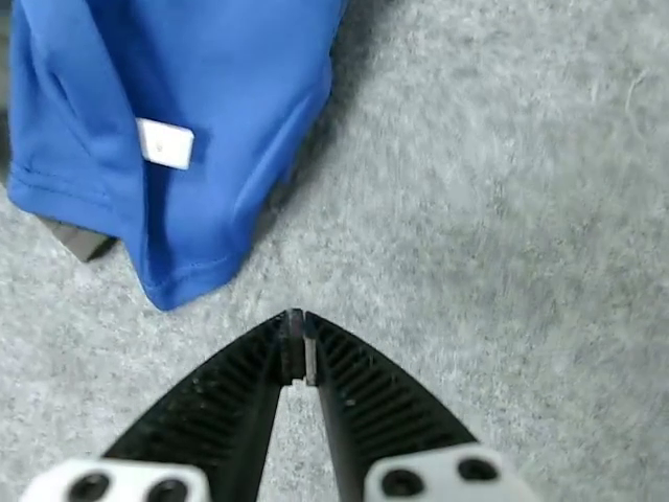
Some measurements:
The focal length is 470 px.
**I need the 3D location of the small white label in the camera's coordinate frame (x right, y down, z forward). What is it in cm?**
(-5.3, -3.4, 16.1)

